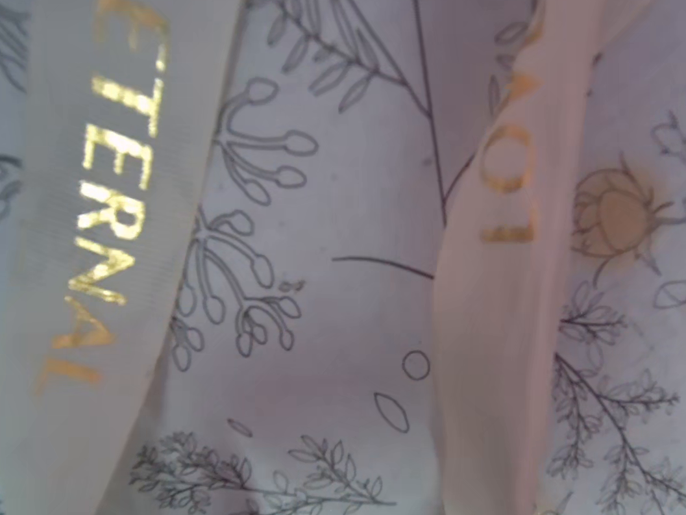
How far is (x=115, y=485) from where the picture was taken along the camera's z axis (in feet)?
0.295

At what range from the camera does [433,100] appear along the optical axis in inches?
3.05

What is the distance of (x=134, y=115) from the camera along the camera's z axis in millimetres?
77

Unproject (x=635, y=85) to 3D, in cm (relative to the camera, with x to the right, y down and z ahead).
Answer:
(5.4, -2.9, 7.8)

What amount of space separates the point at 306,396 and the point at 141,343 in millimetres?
31

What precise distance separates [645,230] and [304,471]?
0.282ft

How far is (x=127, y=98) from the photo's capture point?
0.077 metres

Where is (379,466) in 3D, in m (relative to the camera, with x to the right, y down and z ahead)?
(0.008, 0.044, 0.091)

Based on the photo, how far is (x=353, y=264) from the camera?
0.271ft

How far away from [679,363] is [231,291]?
0.327ft

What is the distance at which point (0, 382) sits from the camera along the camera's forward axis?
85 millimetres

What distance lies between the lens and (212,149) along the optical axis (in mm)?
78

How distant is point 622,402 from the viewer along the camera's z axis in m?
0.091

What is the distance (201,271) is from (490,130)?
5.6 centimetres

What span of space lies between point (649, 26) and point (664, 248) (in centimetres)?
3.9

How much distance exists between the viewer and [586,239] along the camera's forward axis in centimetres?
8.3

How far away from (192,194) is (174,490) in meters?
0.057

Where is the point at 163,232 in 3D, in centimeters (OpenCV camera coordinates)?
(-3.0, -0.3, 8.1)
